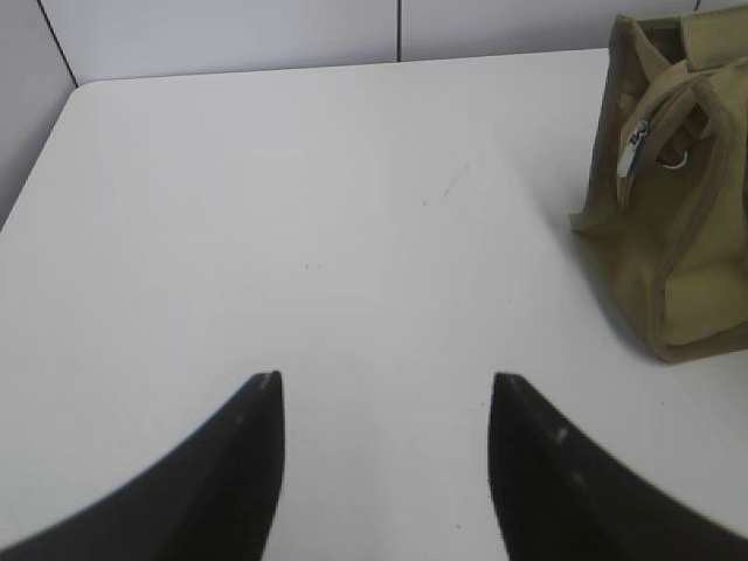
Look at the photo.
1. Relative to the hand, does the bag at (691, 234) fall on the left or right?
It's right for the bag at (691, 234).
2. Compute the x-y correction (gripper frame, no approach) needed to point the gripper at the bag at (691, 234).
Move 181 mm to the right and 34 mm down.
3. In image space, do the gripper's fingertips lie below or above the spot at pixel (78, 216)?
In the camera image, the gripper's fingertips are below the spot at pixel (78, 216).
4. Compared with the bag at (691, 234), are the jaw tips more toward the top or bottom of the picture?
The jaw tips are closer to the bottom edge than the bag at (691, 234).
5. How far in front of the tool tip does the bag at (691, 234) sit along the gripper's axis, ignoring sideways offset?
Something like 221 mm.
